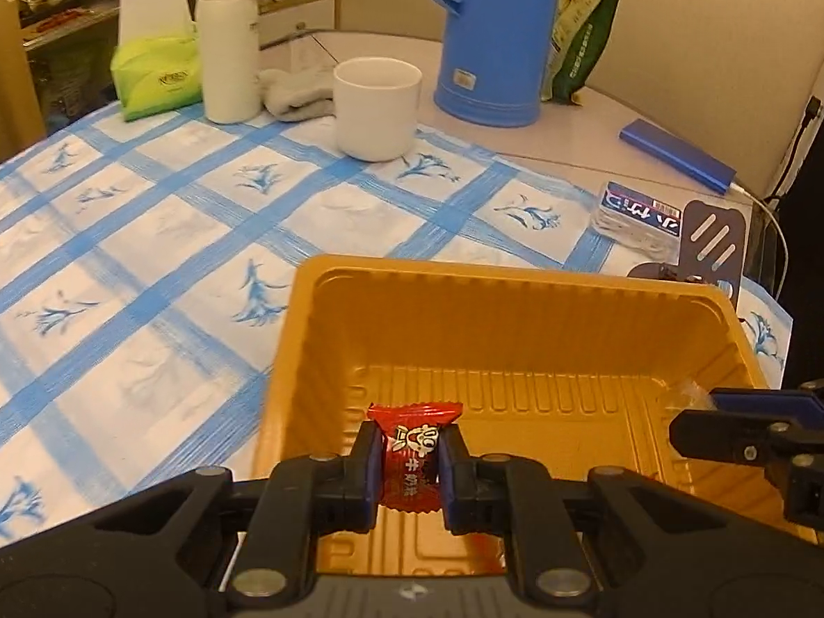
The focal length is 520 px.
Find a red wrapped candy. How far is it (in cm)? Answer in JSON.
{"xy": [416, 452], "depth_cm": 13.8}
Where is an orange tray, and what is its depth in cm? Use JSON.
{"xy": [495, 284], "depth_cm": 29.3}
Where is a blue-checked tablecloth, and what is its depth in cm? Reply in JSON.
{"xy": [77, 256], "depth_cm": 36.9}
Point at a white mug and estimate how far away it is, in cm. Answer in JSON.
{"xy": [376, 108], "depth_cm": 44.1}
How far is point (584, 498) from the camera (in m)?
0.090
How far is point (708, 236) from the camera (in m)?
0.332
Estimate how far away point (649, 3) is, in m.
0.847
